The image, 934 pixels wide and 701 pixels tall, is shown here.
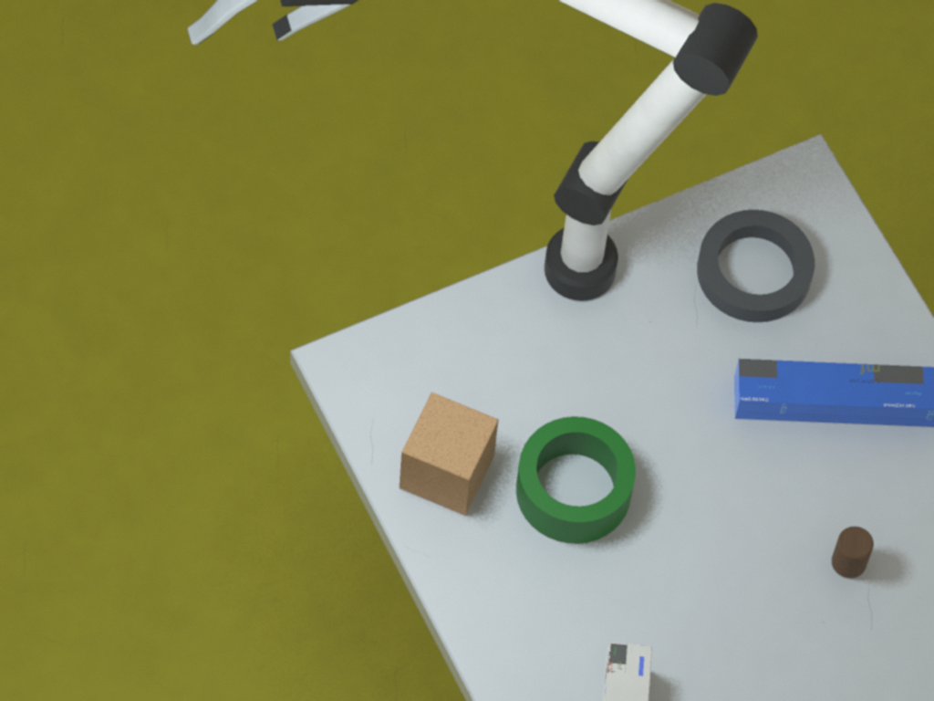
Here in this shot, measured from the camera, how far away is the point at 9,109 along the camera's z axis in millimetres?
4454

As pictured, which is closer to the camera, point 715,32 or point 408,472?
point 715,32

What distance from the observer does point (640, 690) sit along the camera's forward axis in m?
3.143

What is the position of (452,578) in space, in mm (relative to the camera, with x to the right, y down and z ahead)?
(-13, 210, 3245)

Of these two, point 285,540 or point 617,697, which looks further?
point 285,540

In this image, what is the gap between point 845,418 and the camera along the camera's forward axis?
131.02 inches

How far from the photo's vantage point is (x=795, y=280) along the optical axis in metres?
3.380

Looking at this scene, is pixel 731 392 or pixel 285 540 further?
pixel 285 540

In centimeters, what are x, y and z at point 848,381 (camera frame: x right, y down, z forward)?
(36.1, 3.0, 331.6)

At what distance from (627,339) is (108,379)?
1088mm

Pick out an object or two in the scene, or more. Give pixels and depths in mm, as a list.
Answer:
- box [448, 454]: 3216 mm

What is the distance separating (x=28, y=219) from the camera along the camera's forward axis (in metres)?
4.381

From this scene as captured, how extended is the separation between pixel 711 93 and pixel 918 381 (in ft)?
1.558

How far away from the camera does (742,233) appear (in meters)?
3.416

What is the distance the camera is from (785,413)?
332.1 centimetres

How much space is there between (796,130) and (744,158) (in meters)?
0.081

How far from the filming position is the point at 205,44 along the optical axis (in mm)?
4512

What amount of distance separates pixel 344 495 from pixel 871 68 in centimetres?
91.7
